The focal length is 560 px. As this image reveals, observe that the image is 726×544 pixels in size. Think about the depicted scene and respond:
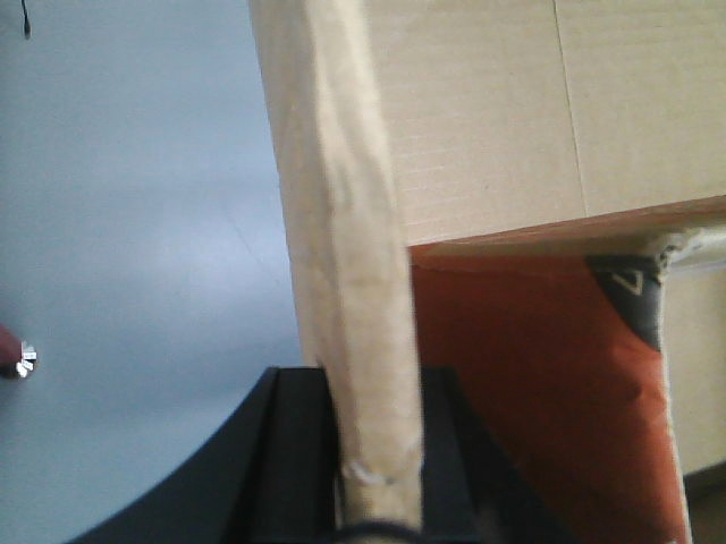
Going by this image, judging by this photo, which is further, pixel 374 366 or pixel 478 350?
pixel 478 350

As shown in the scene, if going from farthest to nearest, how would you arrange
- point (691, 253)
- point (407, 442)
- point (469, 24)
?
point (469, 24), point (691, 253), point (407, 442)

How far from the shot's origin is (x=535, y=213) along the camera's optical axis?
0.931 feet

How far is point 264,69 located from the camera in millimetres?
154

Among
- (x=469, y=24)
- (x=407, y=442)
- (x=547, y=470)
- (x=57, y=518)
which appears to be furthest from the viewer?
(x=57, y=518)

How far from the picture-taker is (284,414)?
0.099 meters

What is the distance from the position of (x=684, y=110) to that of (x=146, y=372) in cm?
99.0

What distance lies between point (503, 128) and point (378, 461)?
23.0cm

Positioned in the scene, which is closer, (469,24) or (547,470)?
(547,470)

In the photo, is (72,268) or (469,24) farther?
(72,268)

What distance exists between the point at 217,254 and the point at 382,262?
1048mm

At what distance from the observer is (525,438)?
0.170 metres

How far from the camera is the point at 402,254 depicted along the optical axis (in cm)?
8.3

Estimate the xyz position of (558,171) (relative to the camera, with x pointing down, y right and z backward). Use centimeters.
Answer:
(-3.9, 10.6, -28.8)

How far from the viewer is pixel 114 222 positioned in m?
1.110

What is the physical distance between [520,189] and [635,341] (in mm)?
170

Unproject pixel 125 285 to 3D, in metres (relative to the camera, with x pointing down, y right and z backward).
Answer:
(0.071, -0.432, -1.088)

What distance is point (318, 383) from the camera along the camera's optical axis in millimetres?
104

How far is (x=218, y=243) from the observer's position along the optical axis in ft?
3.609

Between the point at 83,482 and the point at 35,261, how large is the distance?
42.2cm

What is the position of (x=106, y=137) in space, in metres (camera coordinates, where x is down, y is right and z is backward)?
(-0.225, -0.496, -1.152)

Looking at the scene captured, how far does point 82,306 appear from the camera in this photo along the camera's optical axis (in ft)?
3.490

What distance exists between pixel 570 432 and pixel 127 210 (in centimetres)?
109.6
